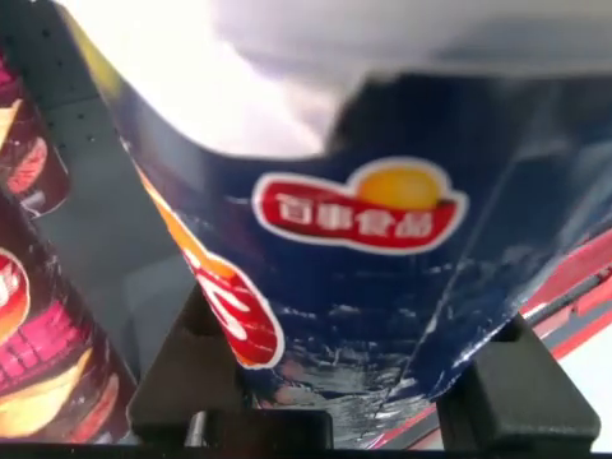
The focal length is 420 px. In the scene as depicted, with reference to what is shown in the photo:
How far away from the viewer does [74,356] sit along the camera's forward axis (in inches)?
6.69

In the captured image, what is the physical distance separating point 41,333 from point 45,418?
5.2cm

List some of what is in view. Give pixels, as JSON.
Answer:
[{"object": "blue chip can", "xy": [407, 255]}]

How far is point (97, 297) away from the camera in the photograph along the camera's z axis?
289 millimetres

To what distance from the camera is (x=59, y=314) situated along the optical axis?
0.16m

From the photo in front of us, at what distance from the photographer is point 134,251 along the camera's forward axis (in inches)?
12.28

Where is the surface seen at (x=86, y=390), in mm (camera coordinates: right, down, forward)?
(-99, 73, 184)

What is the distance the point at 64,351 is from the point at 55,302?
0.077 ft

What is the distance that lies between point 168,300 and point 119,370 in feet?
0.28

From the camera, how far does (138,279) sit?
11.86 inches

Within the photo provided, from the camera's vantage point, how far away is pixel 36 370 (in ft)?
0.51

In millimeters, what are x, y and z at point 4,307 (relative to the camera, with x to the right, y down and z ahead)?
(-98, 25, 132)

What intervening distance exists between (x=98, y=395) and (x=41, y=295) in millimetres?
73

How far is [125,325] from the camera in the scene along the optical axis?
0.28 m

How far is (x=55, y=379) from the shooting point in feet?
0.54

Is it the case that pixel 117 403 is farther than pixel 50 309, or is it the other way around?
pixel 117 403
